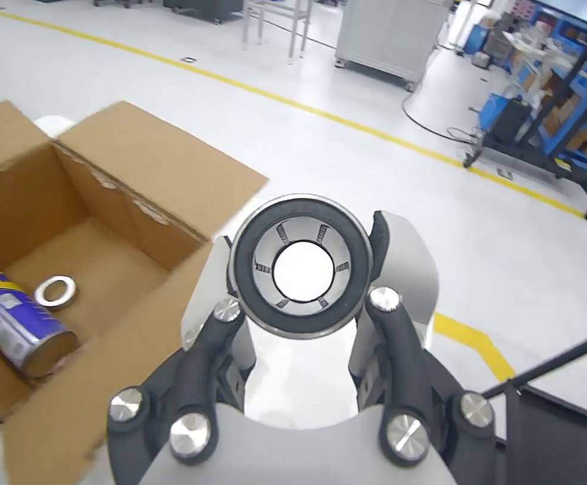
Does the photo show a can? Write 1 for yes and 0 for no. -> 1
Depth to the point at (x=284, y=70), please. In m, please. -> 2.74 meters.
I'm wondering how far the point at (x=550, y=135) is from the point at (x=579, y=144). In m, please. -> 0.24 meters.
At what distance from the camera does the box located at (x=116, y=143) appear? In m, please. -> 0.41 meters.
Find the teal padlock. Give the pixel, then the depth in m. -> I can't answer that: there isn't a teal padlock in the photo.
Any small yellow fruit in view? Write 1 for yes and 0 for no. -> 0
